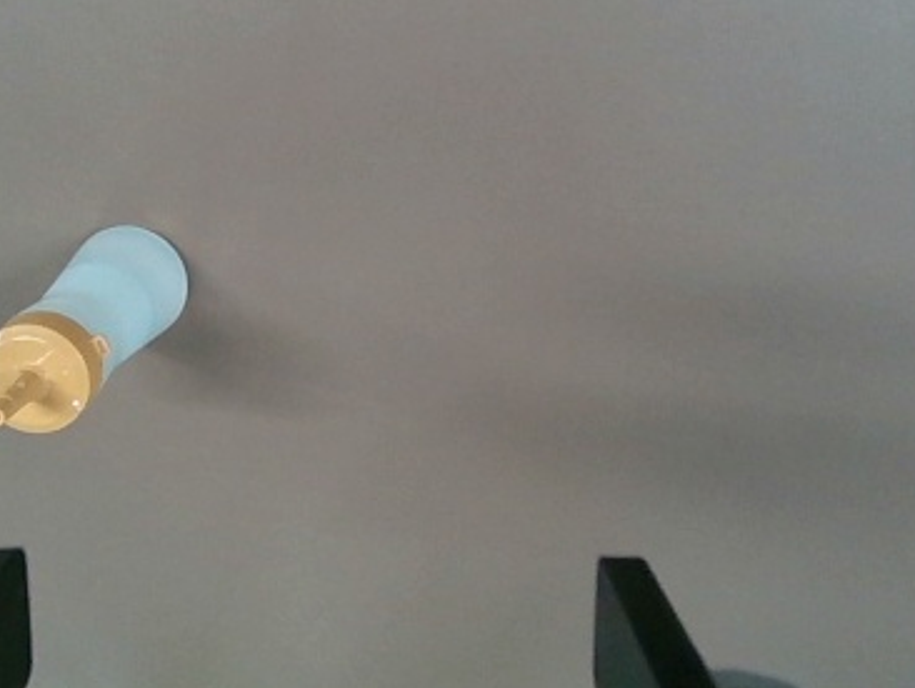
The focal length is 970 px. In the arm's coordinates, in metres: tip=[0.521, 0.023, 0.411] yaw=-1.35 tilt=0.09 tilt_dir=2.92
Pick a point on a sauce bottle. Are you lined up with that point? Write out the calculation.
Sauce bottle: at (88, 331)
Where the gripper would land: (385, 186)
Gap right in the image ≈ -0.135 m
Gap up in the image ≈ -0.045 m
Image right, in the arm's axes = (cos(yaw), sin(yaw)) = (cos(-1.35), sin(-1.35)) = (0.219, -0.976)
Image up, in the arm's axes = (-sin(yaw), cos(yaw)) = (0.976, 0.219)
Move = gap right × image right + gap up × image up = -0.135 × (0.219, -0.976) + (-0.045) × (0.976, 0.219) = (-0.073, 0.122) m
Target = tip + move = (0.521, 0.023) + (-0.073, 0.122) = (0.448, 0.145) m
Distance to move = √((-0.073)² + 0.122²) = 0.142 m
Lined up (within 0.02 m)? 0.142 ≥ 0.02, so no
